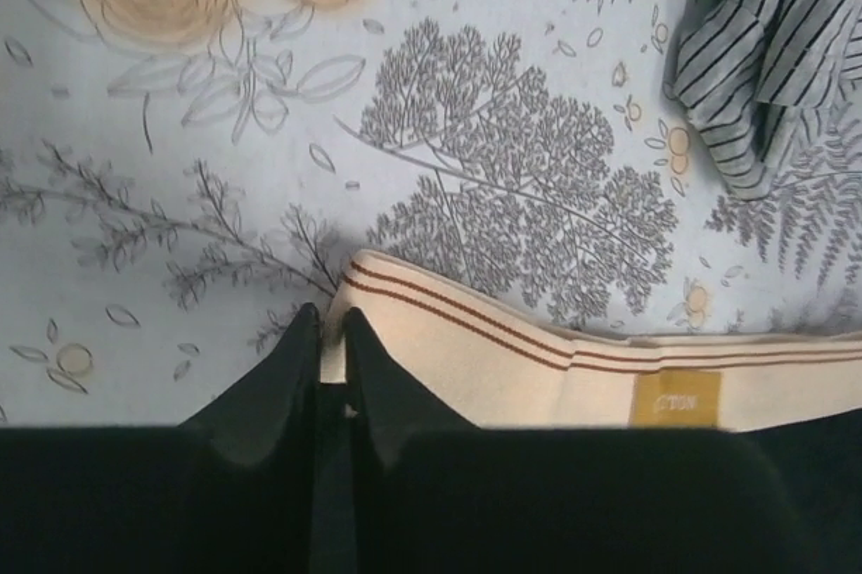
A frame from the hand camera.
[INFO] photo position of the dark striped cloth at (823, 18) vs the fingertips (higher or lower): higher
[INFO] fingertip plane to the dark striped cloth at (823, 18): 8cm
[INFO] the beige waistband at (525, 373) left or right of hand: right
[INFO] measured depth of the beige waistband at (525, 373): 18cm
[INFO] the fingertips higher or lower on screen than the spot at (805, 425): higher
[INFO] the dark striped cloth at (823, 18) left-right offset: right 14cm
